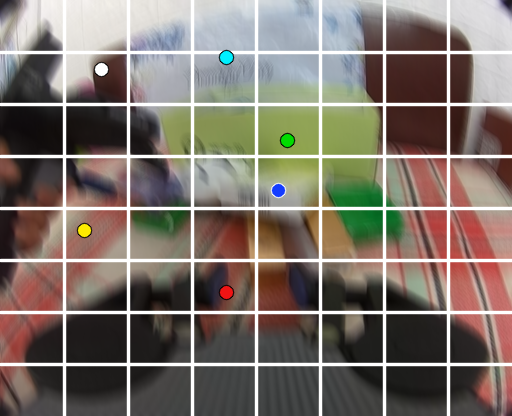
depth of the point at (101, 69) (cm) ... 44.0
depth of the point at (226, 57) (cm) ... 36.1
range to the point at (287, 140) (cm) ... 26.0
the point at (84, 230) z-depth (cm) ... 24.8
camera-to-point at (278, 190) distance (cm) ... 16.2
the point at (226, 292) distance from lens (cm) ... 16.7
